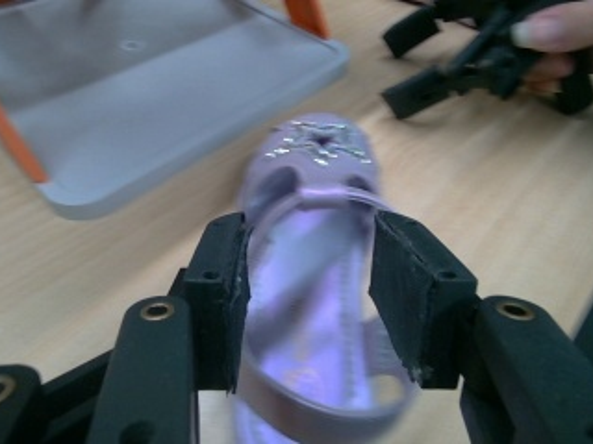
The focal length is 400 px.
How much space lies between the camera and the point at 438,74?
0.251 meters

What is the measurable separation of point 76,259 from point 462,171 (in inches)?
8.87

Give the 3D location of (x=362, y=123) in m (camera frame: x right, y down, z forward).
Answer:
(0.044, -0.067, 0.277)

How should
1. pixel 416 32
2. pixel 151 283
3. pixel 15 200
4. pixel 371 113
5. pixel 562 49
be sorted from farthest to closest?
pixel 416 32, pixel 371 113, pixel 562 49, pixel 15 200, pixel 151 283

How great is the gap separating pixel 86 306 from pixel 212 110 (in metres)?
0.144

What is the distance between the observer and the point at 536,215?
0.779ft

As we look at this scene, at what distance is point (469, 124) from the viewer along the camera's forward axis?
0.287 meters

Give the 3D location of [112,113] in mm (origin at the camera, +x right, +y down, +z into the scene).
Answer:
(-118, -69, 248)

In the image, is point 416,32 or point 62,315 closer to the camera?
point 62,315

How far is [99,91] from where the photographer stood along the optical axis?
262mm

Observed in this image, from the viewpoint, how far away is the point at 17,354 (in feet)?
0.521

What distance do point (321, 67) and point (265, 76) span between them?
0.042 m

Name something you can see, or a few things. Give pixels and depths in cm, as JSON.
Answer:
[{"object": "grey stand", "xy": [126, 102], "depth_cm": 25.7}]

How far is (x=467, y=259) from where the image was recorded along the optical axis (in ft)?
0.699

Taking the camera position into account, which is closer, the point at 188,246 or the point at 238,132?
the point at 188,246

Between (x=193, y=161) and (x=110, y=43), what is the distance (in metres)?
0.146

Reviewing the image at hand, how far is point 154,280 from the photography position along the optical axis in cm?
18.7

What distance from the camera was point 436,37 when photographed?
361mm
